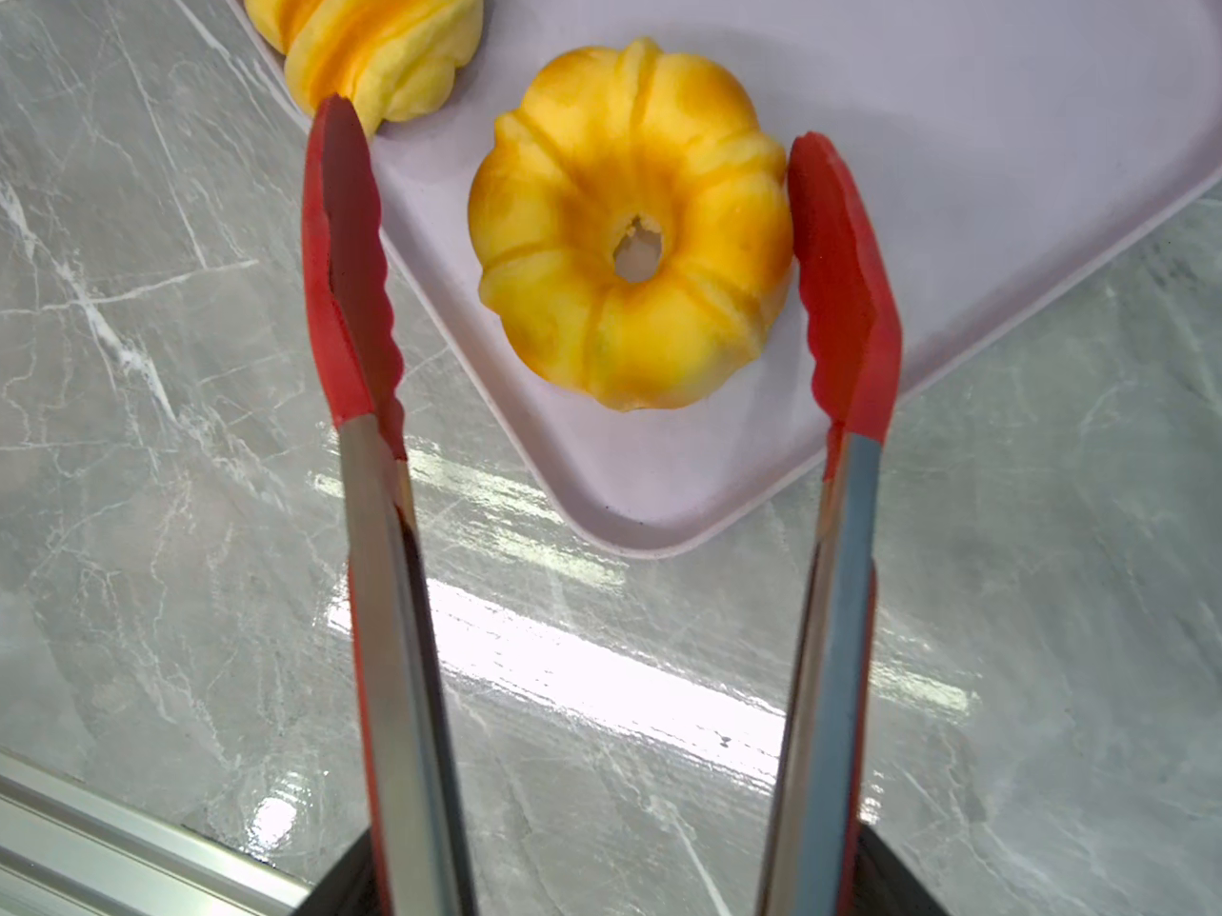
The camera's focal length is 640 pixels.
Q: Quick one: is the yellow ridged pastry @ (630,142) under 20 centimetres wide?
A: yes
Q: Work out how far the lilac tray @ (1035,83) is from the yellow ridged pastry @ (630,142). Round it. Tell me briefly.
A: Around 12 centimetres, point to point.
